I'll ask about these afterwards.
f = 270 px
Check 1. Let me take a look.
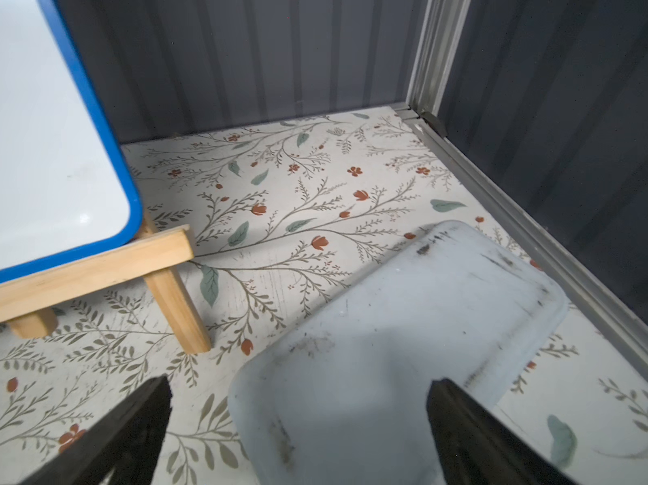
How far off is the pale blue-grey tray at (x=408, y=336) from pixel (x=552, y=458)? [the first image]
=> That's roughly 0.091 m.
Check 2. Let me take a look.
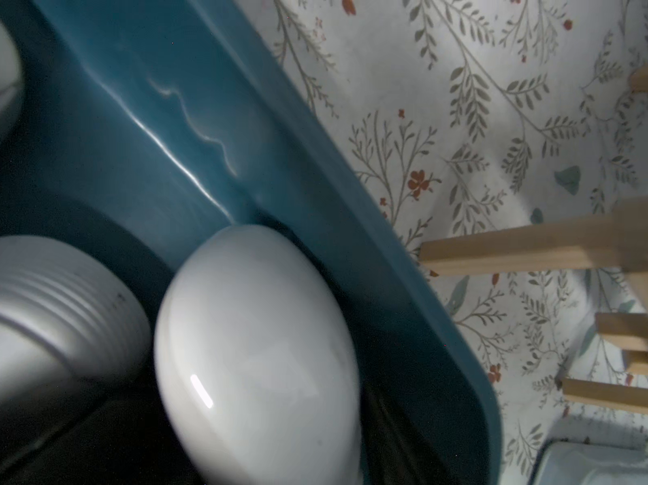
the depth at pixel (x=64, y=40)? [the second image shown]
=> Around 0.071 m.
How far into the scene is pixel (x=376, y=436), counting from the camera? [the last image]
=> The depth is 0.070 m.
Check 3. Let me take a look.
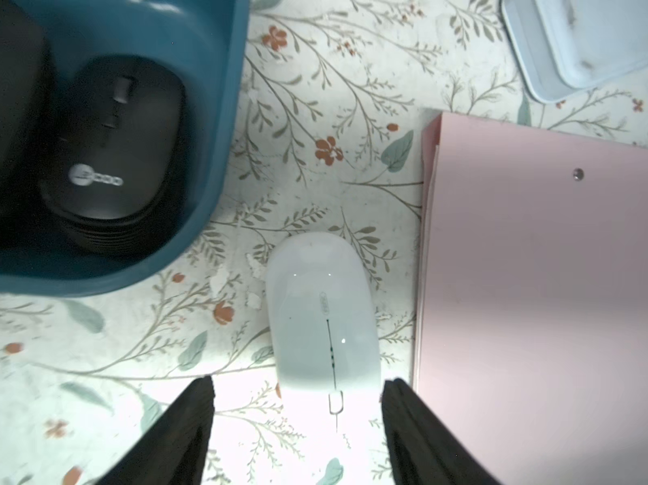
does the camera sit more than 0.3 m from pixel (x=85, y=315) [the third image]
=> no
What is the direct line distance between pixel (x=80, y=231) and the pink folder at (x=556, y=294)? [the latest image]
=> The distance is about 0.293 m.
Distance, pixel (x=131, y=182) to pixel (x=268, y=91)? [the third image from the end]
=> 0.323 m or so.
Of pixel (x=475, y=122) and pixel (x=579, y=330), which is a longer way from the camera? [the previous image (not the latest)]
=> Pixel (x=579, y=330), I'd say.
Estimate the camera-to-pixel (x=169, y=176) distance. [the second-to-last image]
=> 0.089 m or so.
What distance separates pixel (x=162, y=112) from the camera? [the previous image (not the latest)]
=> It's about 0.082 m away.
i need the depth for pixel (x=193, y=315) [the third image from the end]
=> Approximately 0.165 m.
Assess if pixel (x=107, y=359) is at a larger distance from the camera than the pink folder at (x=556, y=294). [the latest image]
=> no
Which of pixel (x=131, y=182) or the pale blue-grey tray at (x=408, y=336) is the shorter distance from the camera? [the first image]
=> I'd say pixel (x=131, y=182).
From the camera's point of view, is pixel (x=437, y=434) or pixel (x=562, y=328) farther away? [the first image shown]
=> That would be pixel (x=562, y=328).
